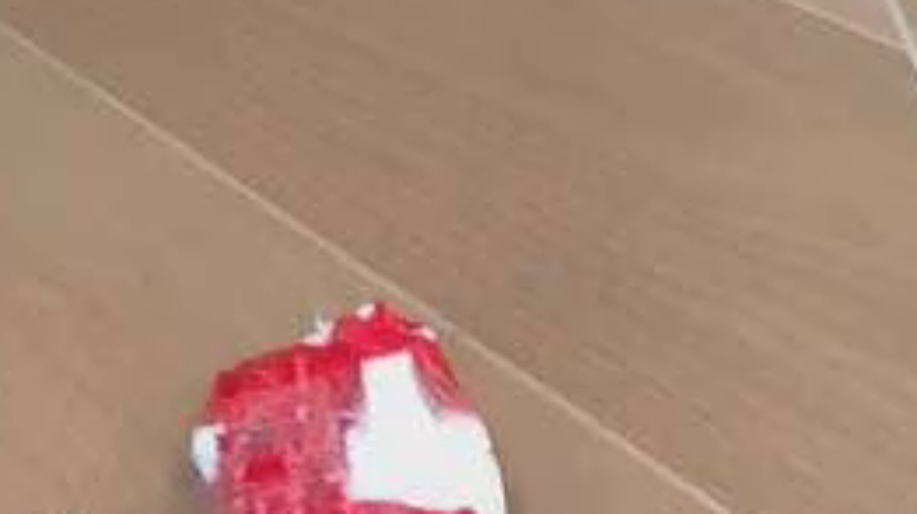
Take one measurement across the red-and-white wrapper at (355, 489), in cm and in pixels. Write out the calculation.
Actual size: about 5.4 cm
Opposite edges: (208, 489), (505, 489)
Size in the image = 505 - 208 = 297 px
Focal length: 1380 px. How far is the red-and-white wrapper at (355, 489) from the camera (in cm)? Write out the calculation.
Depth = focal length * actual size / size in the image = 1380 * 5.4 / 297 = 25.1 cm
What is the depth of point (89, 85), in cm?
36.9
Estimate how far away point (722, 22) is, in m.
0.356
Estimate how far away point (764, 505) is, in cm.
25.5
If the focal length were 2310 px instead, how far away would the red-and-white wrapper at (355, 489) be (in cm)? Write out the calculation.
Depth = focal length * actual size / size in the image = 2310 * 5.4 / 297 = 42.0 cm
